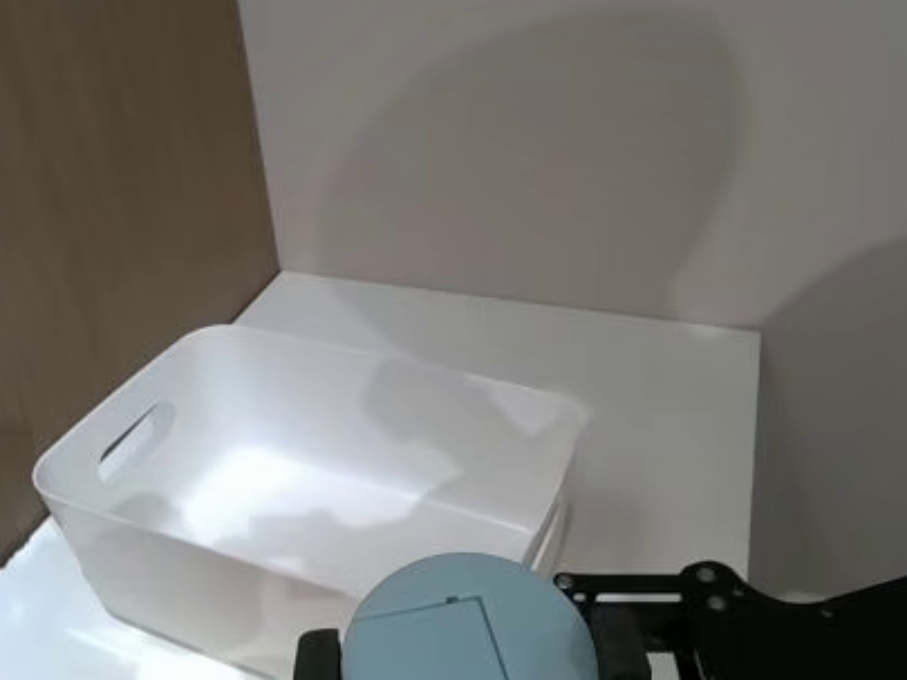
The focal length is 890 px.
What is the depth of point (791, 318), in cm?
78.3
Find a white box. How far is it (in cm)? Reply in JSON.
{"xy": [240, 490], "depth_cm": 66.6}
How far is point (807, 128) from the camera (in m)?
0.691
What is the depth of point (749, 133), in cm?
70.8
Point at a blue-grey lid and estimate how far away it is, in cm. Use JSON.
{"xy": [469, 663], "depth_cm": 17.5}
